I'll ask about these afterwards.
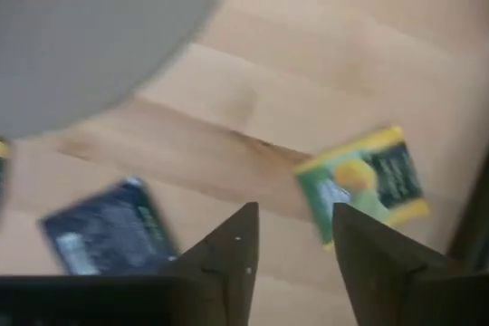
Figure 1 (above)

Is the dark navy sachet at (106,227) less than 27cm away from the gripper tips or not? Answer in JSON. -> {"answer": true}
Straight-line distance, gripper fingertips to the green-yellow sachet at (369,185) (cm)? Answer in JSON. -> {"answer_cm": 10.9}
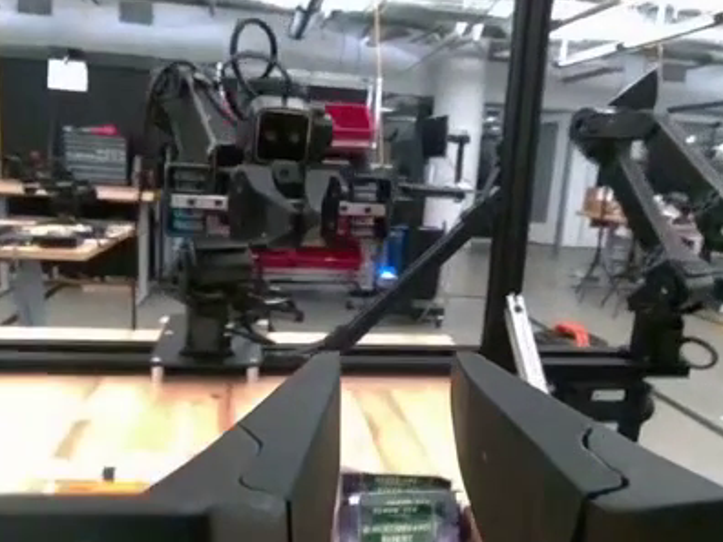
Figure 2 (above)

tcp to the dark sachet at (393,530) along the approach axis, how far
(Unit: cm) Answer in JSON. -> {"answer_cm": 15.7}
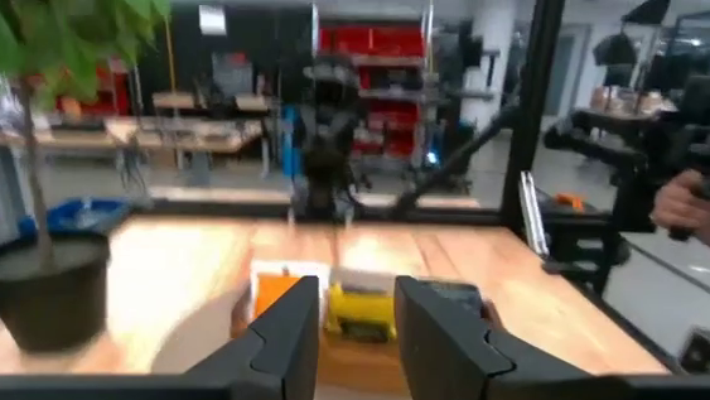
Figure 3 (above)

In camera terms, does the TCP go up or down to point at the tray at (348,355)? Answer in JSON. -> {"answer": "down"}
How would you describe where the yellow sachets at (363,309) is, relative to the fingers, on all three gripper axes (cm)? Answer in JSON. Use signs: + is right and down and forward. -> {"right_cm": 2.7, "down_cm": 14.0, "forward_cm": 22.1}
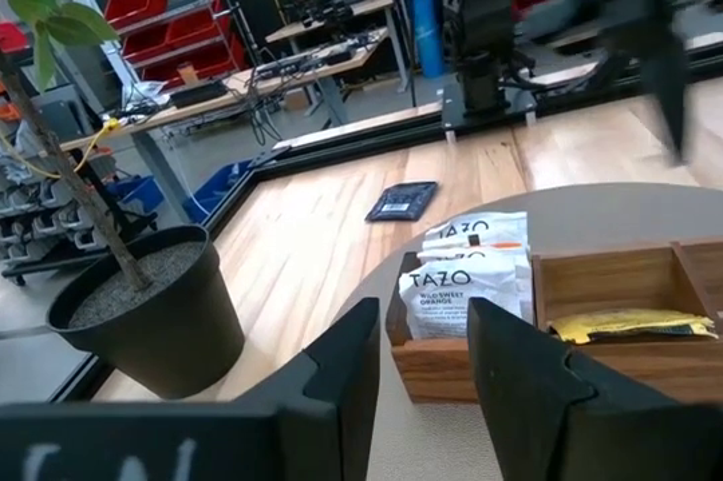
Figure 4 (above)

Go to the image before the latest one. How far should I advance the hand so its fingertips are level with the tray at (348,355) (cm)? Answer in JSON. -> {"answer_cm": 20.1}
